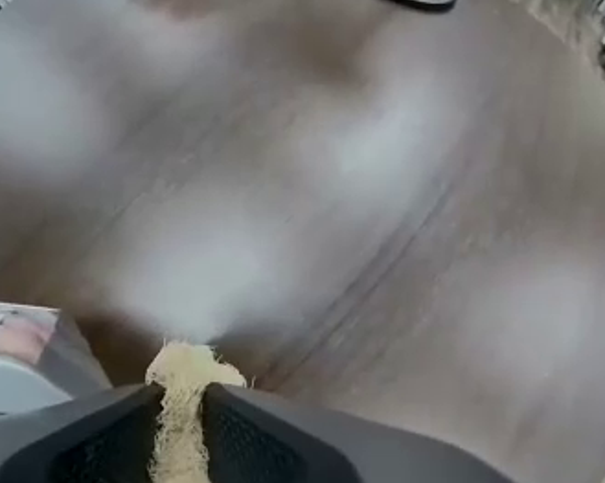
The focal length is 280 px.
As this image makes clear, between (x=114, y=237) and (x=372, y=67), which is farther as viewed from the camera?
(x=372, y=67)

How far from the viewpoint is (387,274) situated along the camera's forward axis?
8.01 inches

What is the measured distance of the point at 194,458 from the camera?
9.5cm

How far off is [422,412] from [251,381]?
12.3 cm

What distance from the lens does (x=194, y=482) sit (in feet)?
0.298

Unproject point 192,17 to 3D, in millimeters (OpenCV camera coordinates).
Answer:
(-101, -258, 251)

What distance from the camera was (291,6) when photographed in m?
0.267

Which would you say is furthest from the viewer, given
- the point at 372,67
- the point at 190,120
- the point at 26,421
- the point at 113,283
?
the point at 372,67

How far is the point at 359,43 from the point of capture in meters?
0.260

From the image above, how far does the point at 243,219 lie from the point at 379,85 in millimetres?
175

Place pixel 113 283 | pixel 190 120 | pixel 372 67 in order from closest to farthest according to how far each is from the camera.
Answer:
pixel 113 283 → pixel 190 120 → pixel 372 67

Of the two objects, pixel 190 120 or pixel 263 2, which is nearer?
pixel 190 120

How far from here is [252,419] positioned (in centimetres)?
8.1

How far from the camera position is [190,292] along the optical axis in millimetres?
179

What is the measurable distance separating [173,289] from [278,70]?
0.212 metres

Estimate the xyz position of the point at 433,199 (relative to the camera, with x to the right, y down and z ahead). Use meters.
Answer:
(0.101, -0.032, 0.224)

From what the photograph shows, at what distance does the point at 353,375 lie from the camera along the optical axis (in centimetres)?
18.4

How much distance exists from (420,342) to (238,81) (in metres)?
0.253

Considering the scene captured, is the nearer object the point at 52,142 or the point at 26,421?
the point at 26,421

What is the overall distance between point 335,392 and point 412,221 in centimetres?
13.1

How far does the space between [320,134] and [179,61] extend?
0.159 meters

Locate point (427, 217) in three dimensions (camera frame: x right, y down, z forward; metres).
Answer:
(0.094, -0.018, 0.219)

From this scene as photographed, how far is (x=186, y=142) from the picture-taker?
8.17 inches
